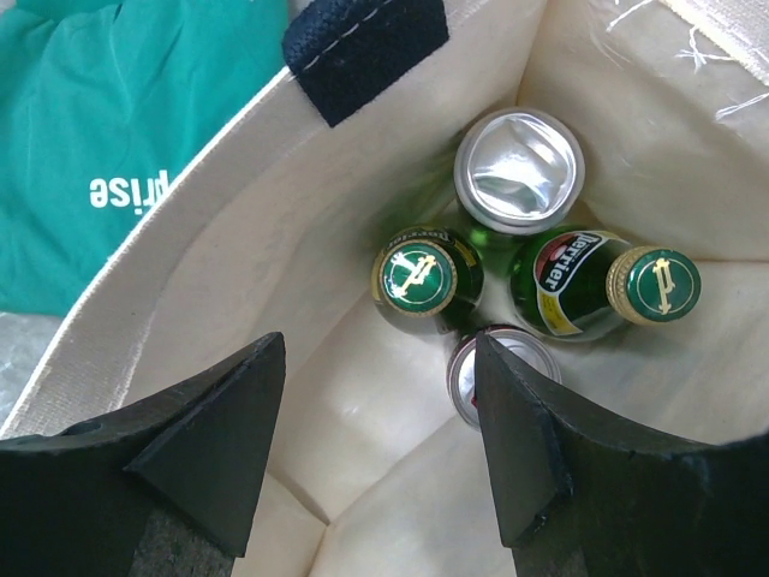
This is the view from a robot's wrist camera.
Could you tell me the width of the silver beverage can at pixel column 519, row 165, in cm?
Looks like 5.4cm.
